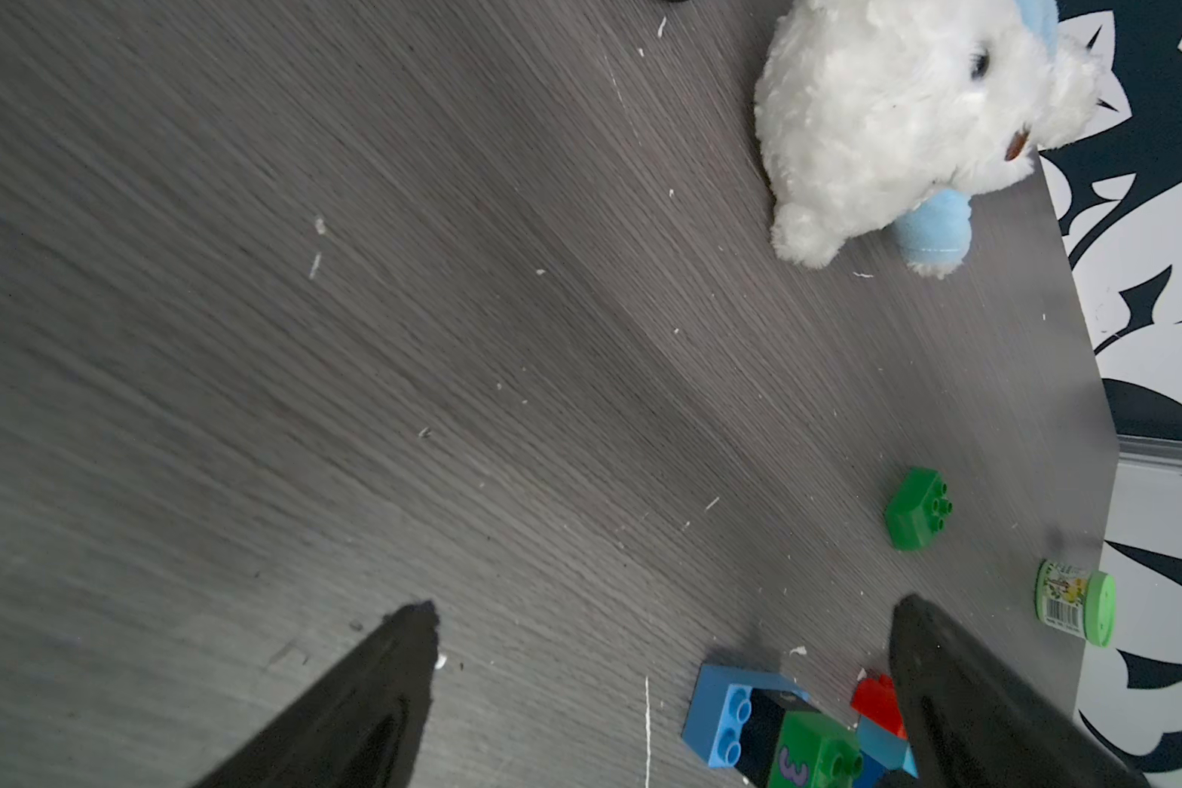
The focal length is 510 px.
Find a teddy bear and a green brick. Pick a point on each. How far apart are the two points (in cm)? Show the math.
Teddy bear: at (924, 76), depth ≈ 18.7 cm
Green brick: at (819, 752), depth ≈ 20.3 cm
Offset in the image plane ≈ 24.8 cm
Depth offset = 20.3 − 18.7 = 1.6 cm
Distance = √(offset in the image plane² + depth offset²) = √(24.8² + 1.6²) = 24.9 cm
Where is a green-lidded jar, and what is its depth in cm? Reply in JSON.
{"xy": [1075, 598], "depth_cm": 50.9}
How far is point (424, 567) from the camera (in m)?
0.164
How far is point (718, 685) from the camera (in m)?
0.229
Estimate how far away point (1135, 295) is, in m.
0.635
